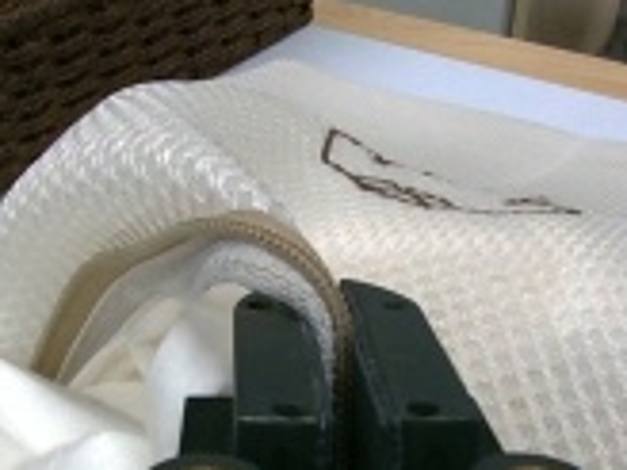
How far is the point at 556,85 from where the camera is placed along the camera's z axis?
1.377 feet

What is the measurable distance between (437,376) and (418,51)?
0.390m

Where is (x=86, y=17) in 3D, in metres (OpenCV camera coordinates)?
(-0.095, -0.090, 0.346)

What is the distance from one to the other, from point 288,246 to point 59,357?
72 mm

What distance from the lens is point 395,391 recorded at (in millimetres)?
83

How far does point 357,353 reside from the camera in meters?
0.094

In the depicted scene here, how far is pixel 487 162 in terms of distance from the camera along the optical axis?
13.05 inches

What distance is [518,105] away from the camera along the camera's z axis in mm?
402

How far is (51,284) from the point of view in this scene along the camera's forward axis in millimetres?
159

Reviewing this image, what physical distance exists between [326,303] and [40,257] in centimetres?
7.8

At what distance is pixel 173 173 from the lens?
0.139 meters

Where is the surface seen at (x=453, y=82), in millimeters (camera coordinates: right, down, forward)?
(68, -75, 425)

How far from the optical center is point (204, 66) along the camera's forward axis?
16.48 inches

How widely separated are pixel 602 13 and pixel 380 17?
1351 mm

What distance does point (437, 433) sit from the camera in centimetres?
7.7

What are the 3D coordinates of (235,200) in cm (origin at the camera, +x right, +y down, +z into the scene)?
(-1.2, -0.5, 13.0)

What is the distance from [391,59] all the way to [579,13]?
1299mm
